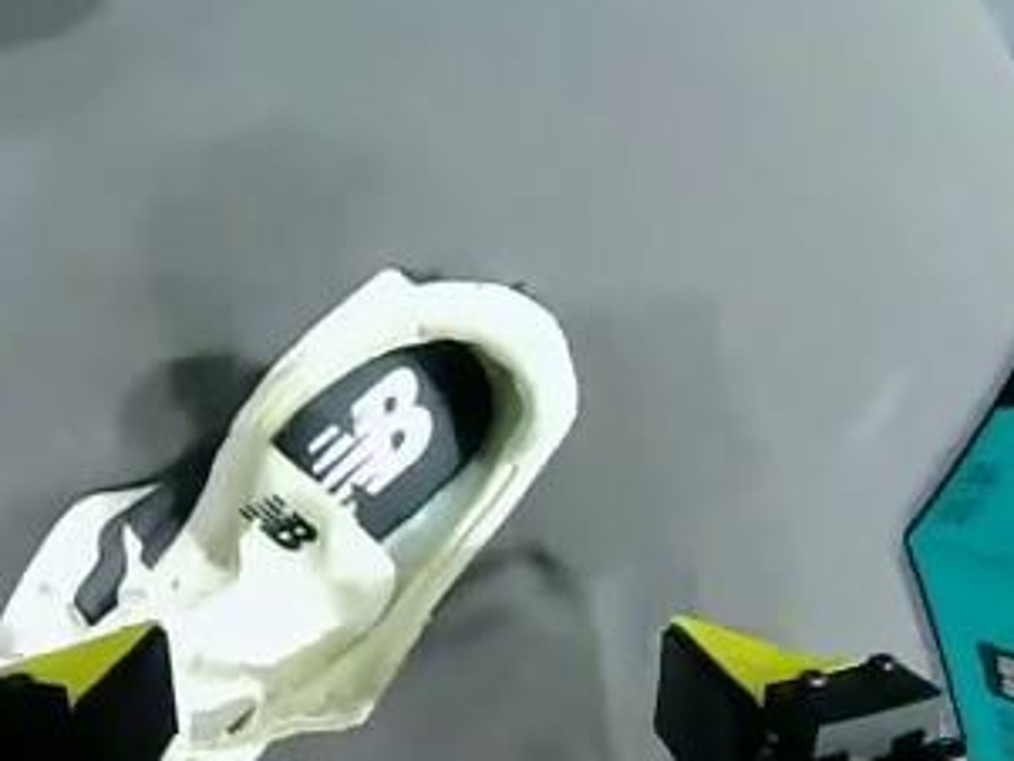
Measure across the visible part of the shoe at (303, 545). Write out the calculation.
Real size ~ 8.3 cm
Edges: (222, 438), (400, 671)
Size in the image = sqrt((400 - 222)**2 + (671 - 438)**2) = 293 px
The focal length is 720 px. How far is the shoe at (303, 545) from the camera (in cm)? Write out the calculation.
Distance from the camera = focal length * real size / size in the image = 720 * 8.3 / 293 = 20.4 cm
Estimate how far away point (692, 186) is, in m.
0.318
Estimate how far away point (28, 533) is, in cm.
26.4
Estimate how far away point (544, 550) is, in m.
0.305
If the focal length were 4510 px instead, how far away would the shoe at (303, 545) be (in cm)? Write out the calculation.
Distance from the camera = focal length * real size / size in the image = 4510 * 8.3 / 293 = 127.8 cm
